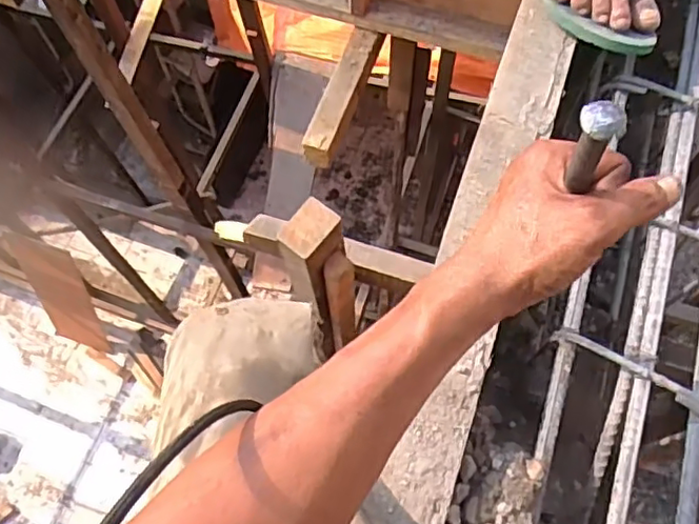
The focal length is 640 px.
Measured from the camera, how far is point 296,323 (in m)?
0.509

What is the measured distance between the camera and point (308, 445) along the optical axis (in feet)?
0.948

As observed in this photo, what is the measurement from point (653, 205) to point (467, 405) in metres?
0.226

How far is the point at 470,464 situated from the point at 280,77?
2.017 meters

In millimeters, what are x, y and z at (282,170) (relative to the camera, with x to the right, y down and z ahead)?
(-242, -330, 2336)

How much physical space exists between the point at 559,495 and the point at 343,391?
0.347 metres

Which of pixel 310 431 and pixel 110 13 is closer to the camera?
pixel 310 431

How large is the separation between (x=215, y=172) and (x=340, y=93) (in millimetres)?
1353

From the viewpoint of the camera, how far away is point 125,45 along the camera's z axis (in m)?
2.435

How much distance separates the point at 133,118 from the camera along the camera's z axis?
164.2 centimetres

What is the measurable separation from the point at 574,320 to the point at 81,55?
4.125 ft

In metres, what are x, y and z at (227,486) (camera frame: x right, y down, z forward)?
(-0.051, 0.094, 0.269)

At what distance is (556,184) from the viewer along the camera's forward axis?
350mm

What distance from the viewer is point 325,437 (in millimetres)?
293

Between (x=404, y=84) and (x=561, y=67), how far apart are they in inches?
28.47

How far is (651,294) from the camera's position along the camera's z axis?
23.10 inches

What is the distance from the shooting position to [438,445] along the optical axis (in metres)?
0.491

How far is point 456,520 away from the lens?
19.90 inches

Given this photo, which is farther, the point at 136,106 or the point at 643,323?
the point at 136,106

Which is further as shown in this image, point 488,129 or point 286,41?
point 286,41

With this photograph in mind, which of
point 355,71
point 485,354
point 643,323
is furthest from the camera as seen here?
point 355,71

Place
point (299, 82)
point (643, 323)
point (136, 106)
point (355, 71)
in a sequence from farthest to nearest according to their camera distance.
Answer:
1. point (299, 82)
2. point (136, 106)
3. point (355, 71)
4. point (643, 323)

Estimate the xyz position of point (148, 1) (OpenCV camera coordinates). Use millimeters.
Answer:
(-779, -1012, 2504)
